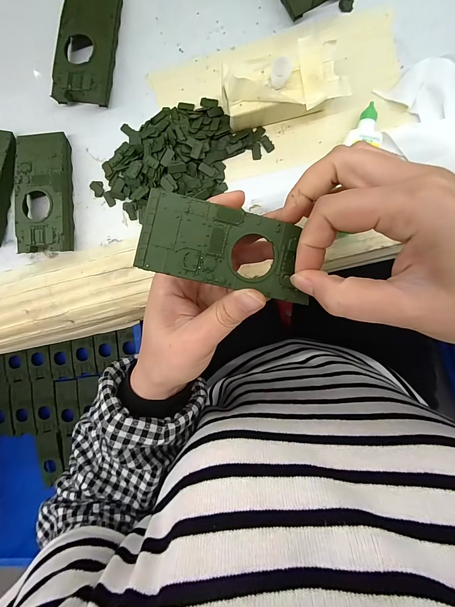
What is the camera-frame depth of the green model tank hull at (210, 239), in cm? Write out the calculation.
Edge pixels: (134, 256), (308, 297)
Real size across the view ≈ 10.7 cm
Apparent size = √((308 − 134)² + (297 − 256)²) = 179 px
Focal length ≈ 290 px
Depth = focal length × real size / apparent size = 290 × 10.7 / 179 = 17.3 cm
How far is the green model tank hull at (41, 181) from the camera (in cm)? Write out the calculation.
Edge pixels: (41, 134), (44, 252)
Real size across the view ≈ 10.6 cm
Apparent size = √((44 − 41)² + (252 − 134)²) = 118 px
Depth = focal length × real size / apparent size = 290 × 10.6 / 118 = 26.1 cm
